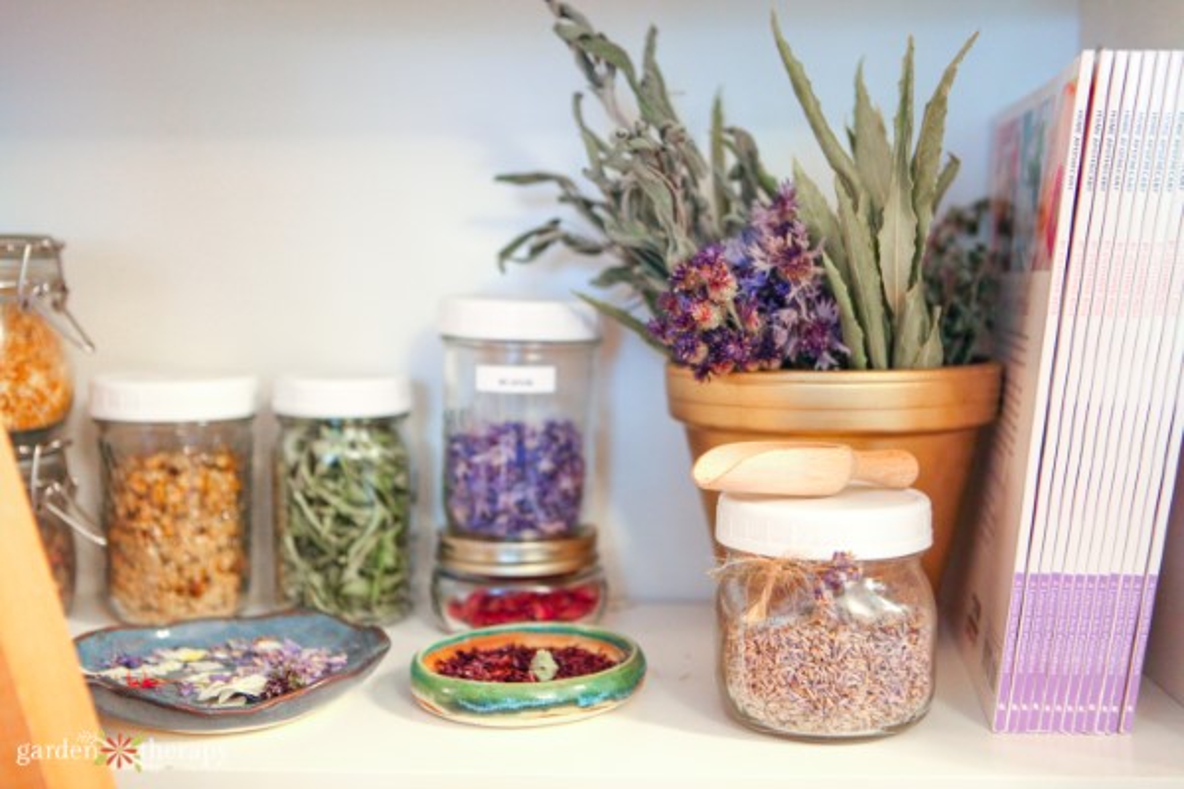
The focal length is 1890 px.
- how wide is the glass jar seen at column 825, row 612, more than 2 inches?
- yes
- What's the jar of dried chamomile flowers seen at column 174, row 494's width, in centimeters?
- around 7 centimeters
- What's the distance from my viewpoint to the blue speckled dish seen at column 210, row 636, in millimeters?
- around 911 millimeters
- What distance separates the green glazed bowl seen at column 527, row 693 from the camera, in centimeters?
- around 82 centimeters
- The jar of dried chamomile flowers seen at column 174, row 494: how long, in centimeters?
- around 12 centimeters
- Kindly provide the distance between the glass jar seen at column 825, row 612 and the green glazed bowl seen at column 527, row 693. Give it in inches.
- around 5 inches
